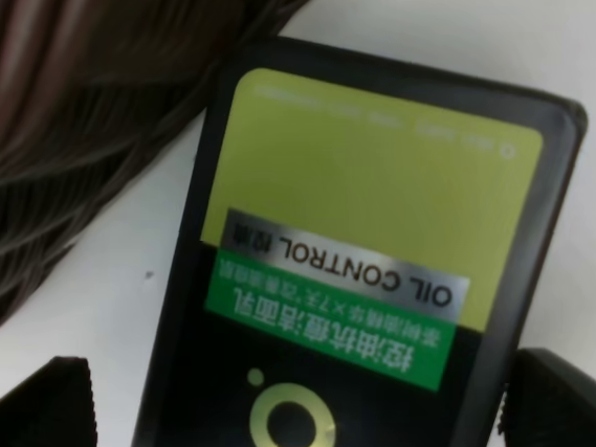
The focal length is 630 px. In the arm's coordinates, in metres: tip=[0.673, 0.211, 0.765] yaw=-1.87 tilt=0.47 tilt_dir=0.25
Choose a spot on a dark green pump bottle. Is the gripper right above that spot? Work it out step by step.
Dark green pump bottle: pixel (359, 237)
Spot straight below the gripper: (298, 373)
Gap right in the picture ≈ 0.014 m
Gap up in the picture ≈ 0.026 m
Picture right, in the arm's axes = (cos(yaw), sin(yaw)) = (cos(-1.87), sin(-1.87)) = (-0.295, -0.956)
Picture up, in the arm's axes = (-sin(yaw), cos(yaw)) = (0.956, -0.295)
Move = gap right × picture right + gap up × picture up = 0.014 × (-0.295, -0.956) + 0.026 × (0.956, -0.295) = (0.021, -0.021) m
New position = tip + move = (0.673, 0.211) + (0.021, -0.021) = (0.694, 0.190) m
Distance to move = √(0.021² + (-0.021)²) = 0.030 m
Lined up (within 0.02 m)? 0.030 ≥ 0.02, so no
